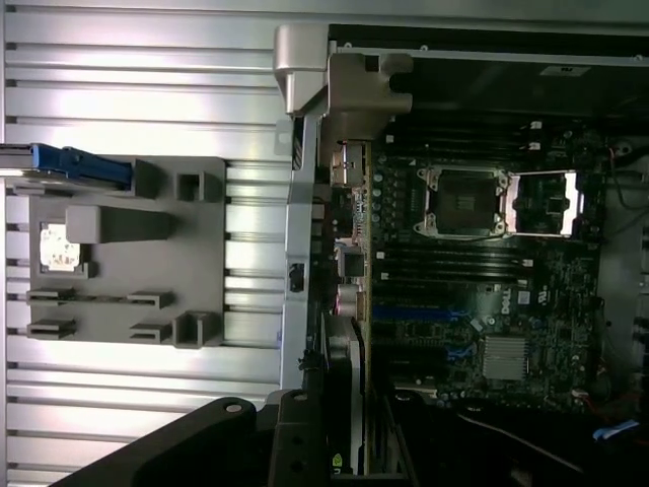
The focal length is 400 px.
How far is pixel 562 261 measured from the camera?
16.23 inches

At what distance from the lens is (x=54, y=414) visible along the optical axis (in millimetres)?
463

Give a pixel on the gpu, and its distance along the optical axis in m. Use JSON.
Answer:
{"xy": [350, 391], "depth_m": 0.131}

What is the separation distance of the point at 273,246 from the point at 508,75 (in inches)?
10.74

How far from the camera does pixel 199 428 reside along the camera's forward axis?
89 mm

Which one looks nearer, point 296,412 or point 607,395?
point 296,412

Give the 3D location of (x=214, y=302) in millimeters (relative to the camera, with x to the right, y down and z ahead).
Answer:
(-121, 60, 442)

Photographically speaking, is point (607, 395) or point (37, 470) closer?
point (607, 395)

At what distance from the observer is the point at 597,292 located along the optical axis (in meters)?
0.42

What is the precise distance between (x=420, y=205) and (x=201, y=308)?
26.2 cm

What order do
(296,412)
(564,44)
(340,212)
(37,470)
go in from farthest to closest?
(37,470), (340,212), (564,44), (296,412)

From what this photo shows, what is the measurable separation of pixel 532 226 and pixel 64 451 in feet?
1.93

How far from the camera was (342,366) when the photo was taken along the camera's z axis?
13.4cm

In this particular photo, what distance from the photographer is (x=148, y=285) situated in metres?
0.44

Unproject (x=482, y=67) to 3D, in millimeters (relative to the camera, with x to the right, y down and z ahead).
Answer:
(112, -127, 278)

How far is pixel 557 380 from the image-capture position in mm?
421

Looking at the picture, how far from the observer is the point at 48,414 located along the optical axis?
46.4cm

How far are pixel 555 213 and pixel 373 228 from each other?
0.617 feet
